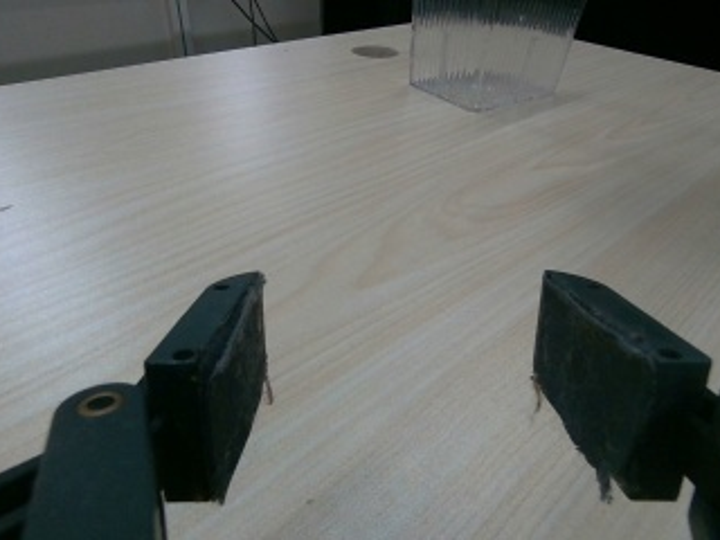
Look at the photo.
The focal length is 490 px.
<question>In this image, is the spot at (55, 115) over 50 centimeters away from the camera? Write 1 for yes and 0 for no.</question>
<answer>0</answer>
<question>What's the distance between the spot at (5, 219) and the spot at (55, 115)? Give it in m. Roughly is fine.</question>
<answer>About 0.14 meters apart.</answer>
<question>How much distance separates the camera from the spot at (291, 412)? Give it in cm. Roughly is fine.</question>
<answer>The spot at (291, 412) sits about 15 centimeters away.</answer>
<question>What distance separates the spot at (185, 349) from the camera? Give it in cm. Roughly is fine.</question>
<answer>Roughly 7 centimeters from the viewpoint.</answer>
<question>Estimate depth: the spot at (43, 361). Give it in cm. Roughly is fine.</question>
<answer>I'd say 16 centimeters.</answer>
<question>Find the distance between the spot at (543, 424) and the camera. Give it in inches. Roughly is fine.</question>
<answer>Somewhere near 6 inches.</answer>
